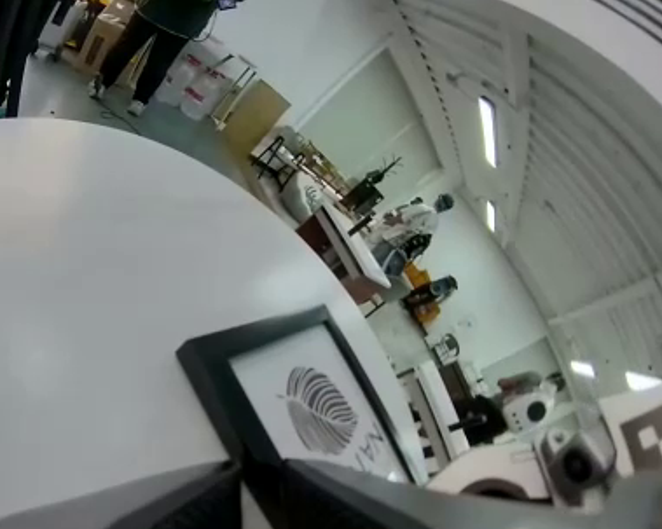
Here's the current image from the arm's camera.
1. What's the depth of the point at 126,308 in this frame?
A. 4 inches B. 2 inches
A. 4 inches
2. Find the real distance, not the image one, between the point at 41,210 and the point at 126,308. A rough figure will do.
3 inches
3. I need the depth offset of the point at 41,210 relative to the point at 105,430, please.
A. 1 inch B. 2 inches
A. 1 inch
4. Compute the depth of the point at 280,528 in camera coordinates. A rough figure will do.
3 inches
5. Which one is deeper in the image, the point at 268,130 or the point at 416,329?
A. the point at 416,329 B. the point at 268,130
A. the point at 416,329
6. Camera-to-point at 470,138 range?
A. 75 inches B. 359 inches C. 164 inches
C. 164 inches
